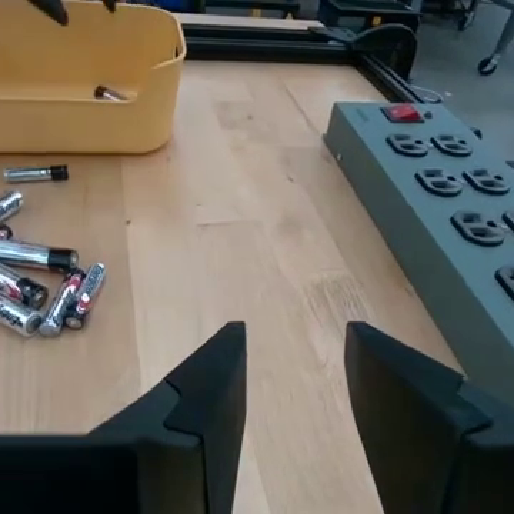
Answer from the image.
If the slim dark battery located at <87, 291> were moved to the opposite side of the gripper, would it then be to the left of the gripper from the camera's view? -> no
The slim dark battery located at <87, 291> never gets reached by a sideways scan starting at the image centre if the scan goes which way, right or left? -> right
